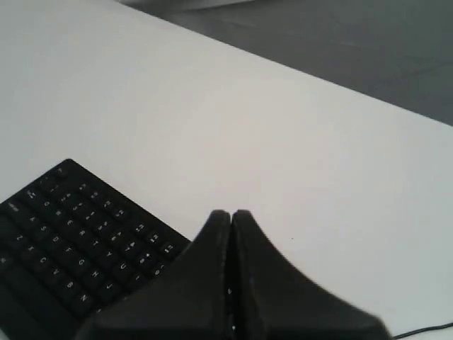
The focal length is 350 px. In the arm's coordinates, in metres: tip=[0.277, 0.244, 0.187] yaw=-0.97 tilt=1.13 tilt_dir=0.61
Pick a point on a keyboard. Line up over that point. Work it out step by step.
Keyboard: at (63, 234)
Where the gripper would land: below the image
Gap right in the image: about -0.152 m
Gap up in the image: about 0.120 m
Image right, in the arm's axes = (cos(yaw), sin(yaw)) = (cos(-0.97), sin(-0.97)) = (0.565, -0.825)
Image up, in the arm's axes = (-sin(yaw), cos(yaw)) = (0.825, 0.565)
Move = gap right * image right + gap up * image up = -0.152 * (0.565, -0.825) + 0.120 * (0.825, 0.565) = (0.013, 0.193) m
New position = tip + move = (0.277, 0.244) + (0.013, 0.193) = (0.290, 0.437) m
Length of the move = sqrt(0.013^2 + 0.193^2) = 0.193 m
Lined up already (within 0.02 m)? 0.193 >= 0.02, so no
